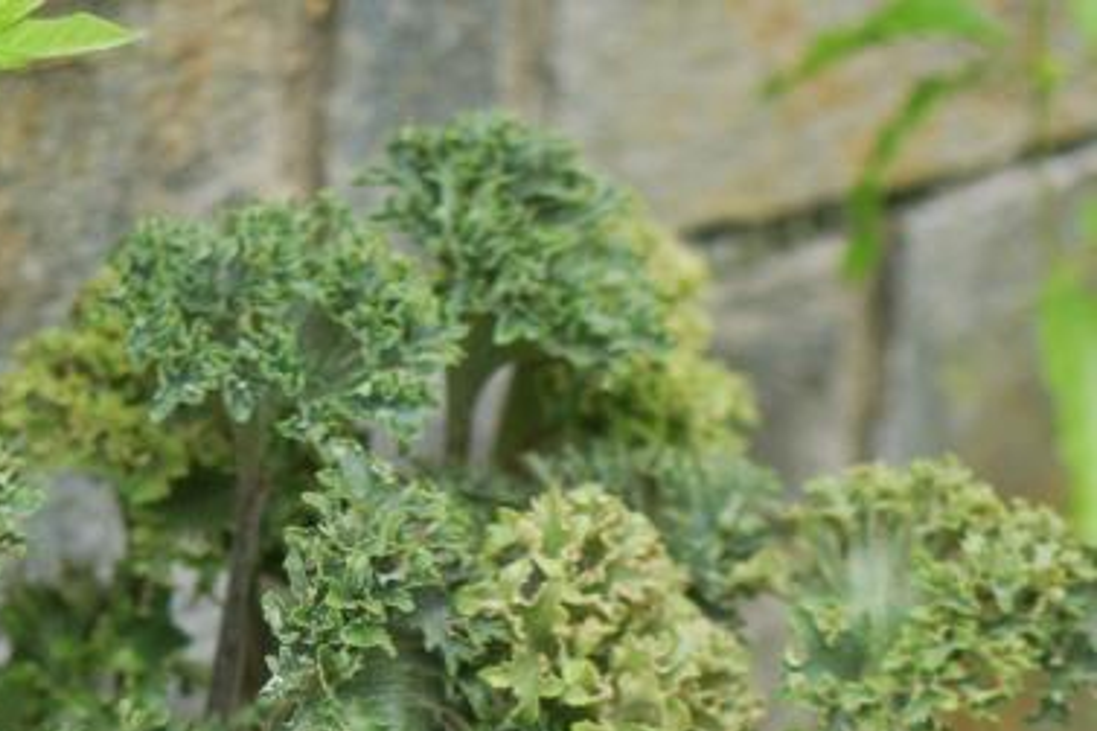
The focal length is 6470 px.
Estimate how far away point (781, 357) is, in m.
2.460
